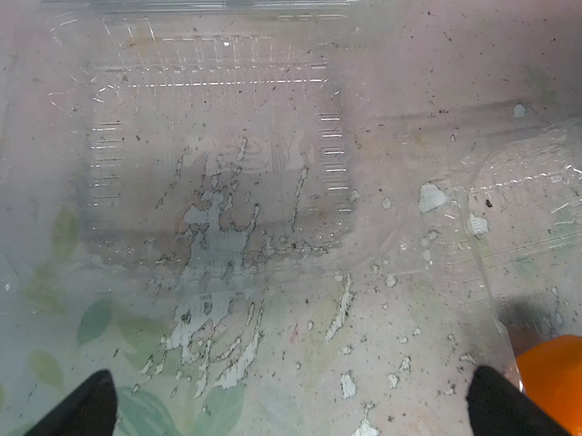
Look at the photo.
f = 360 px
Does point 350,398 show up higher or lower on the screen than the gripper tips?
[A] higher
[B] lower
B
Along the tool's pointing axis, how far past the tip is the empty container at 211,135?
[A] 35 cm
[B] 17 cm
B
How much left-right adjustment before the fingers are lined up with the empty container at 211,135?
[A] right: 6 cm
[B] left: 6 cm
B
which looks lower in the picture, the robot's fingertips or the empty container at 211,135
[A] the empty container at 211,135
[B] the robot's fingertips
B
